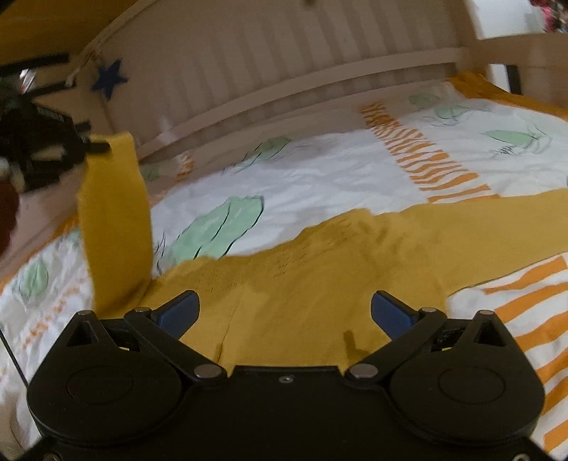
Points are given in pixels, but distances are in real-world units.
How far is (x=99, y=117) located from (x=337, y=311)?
5.015 feet

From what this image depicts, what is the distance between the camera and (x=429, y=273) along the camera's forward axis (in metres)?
0.202

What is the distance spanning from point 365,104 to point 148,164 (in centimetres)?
107.7

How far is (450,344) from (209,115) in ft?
3.962

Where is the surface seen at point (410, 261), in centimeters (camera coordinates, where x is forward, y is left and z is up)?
(22.3, -11.2, -2.6)

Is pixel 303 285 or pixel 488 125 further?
pixel 488 125

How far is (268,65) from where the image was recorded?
3.166 feet

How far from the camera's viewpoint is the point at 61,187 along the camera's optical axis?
0.860 m

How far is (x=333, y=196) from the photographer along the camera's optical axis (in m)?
0.403

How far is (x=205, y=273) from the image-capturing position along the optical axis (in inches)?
13.66

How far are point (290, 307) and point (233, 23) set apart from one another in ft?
3.933

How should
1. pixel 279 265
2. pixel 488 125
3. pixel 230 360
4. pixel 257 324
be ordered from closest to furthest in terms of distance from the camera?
pixel 230 360 → pixel 257 324 → pixel 279 265 → pixel 488 125

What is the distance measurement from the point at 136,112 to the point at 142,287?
46.57 inches

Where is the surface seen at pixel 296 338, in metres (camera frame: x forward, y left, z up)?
(0.201, -0.007, -0.084)

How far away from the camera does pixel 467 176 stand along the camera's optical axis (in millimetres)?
310

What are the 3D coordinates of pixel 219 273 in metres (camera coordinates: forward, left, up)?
(0.333, 0.087, -0.052)

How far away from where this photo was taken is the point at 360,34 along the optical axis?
835 mm

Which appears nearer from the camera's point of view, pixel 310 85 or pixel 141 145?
pixel 310 85

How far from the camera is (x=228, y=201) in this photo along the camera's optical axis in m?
0.599

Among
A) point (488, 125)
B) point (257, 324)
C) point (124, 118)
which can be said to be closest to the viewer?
point (257, 324)

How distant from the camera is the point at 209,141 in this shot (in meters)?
1.155

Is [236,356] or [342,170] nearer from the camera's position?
[236,356]

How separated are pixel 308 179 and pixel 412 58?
819mm
